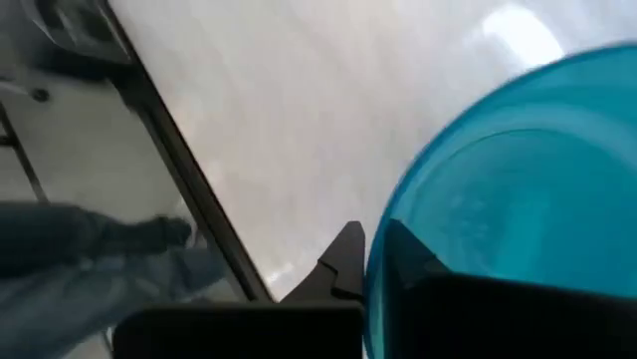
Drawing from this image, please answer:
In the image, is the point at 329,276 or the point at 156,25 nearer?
the point at 329,276

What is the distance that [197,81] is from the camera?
19.9 cm

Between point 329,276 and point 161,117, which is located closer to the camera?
point 329,276

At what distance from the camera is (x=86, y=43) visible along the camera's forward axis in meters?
0.20

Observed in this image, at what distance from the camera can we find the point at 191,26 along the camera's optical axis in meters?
0.20

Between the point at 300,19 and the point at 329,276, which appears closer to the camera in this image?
the point at 329,276

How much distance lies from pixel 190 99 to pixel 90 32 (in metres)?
0.08

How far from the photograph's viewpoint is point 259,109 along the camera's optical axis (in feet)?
0.59

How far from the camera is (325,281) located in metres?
0.07

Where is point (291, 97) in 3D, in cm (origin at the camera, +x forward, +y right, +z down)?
(17.0, -1.5, -4.4)

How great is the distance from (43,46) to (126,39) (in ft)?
0.17

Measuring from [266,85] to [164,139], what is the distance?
0.08 metres

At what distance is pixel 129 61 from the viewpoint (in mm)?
216

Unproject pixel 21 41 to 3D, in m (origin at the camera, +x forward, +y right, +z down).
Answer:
(0.180, -0.168, -0.079)

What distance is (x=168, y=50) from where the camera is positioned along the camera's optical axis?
20.8cm

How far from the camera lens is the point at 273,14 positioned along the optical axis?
17.3 cm

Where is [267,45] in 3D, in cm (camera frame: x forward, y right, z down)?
(17.6, -2.9, -7.4)

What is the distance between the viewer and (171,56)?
20.7 cm

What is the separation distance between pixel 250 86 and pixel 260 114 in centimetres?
1.8

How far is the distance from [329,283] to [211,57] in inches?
6.83
